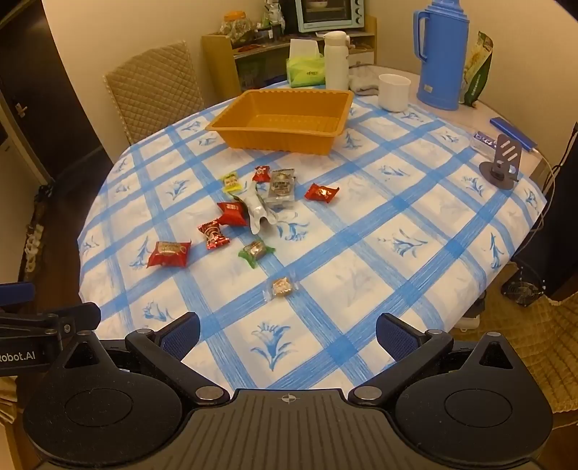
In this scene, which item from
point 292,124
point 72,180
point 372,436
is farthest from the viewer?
point 72,180

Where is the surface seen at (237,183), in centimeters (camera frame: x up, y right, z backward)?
(11.7, -9.0, -46.2)

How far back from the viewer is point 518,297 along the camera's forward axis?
1.828 feet

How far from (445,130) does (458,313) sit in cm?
46.2

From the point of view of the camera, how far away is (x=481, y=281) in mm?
317

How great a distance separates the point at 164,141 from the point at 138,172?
5.08 inches

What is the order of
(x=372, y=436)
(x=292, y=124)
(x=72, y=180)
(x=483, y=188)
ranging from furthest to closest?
(x=72, y=180), (x=292, y=124), (x=483, y=188), (x=372, y=436)

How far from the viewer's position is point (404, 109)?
57.6 centimetres

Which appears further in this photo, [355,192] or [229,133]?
[229,133]

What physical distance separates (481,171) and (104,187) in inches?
34.12

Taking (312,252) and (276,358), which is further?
(312,252)

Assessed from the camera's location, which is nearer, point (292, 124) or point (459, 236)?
point (459, 236)

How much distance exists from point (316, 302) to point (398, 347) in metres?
0.22

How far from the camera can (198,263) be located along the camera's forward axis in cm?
38.2

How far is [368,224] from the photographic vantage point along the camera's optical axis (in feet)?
1.27

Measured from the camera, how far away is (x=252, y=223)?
39.0 centimetres

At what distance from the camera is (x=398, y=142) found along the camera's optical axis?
503 mm

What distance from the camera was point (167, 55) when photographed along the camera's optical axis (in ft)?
3.09

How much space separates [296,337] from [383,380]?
0.829 ft

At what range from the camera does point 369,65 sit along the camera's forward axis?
2.807 feet

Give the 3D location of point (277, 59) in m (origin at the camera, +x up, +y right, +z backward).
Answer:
(1.191, -0.069, -1.391)

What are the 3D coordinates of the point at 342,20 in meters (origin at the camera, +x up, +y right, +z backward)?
(1.296, 0.307, -1.089)

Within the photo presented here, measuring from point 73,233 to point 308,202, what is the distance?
2177mm
